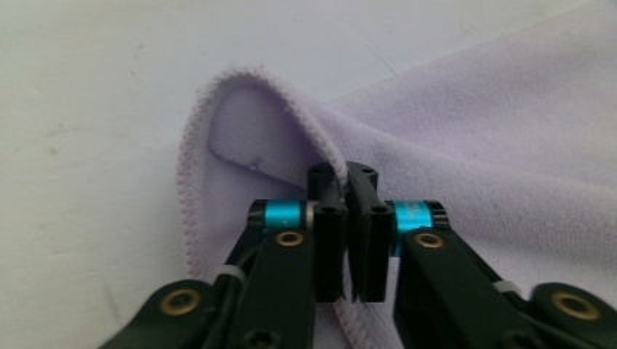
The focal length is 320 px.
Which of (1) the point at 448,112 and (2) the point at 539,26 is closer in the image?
(1) the point at 448,112

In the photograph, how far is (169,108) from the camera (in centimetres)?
13.2

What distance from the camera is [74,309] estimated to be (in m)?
0.092

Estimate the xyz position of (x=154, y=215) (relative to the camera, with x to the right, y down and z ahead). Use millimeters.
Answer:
(-53, 14, 108)

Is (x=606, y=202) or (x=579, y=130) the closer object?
(x=606, y=202)

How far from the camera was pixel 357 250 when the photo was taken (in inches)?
3.18

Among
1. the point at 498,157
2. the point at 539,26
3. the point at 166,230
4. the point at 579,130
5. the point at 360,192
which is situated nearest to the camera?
the point at 360,192

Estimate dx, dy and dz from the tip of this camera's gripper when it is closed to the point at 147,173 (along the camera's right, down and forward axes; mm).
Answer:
(-69, -8, 2)

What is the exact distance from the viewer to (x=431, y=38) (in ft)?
0.585

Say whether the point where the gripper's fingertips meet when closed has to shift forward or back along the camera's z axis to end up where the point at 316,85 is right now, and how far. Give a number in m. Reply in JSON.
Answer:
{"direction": "forward", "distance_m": 0.035}

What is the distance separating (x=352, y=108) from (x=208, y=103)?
5.8cm

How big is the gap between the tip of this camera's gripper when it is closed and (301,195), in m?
0.017

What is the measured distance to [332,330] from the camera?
81 mm

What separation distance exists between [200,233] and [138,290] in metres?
0.029

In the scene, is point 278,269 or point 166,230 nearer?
point 278,269

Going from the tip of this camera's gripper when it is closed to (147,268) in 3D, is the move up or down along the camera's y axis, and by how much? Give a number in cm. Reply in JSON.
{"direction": "down", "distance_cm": 2.2}

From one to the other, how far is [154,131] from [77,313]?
0.067 metres

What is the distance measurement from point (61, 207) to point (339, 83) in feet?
0.398

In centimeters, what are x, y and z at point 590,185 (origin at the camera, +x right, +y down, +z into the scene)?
(11.2, 0.4, 12.4)

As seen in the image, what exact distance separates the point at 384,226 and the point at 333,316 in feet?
0.095

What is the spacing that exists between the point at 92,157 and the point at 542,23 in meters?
0.253

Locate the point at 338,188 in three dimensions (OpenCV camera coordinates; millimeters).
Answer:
(8, 4, 89)

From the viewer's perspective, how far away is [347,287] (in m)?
0.086

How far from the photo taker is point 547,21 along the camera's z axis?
0.196 meters

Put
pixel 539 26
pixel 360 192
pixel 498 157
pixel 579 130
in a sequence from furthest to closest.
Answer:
1. pixel 539 26
2. pixel 579 130
3. pixel 498 157
4. pixel 360 192

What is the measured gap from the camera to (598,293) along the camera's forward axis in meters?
0.095

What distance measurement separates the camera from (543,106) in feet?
0.523
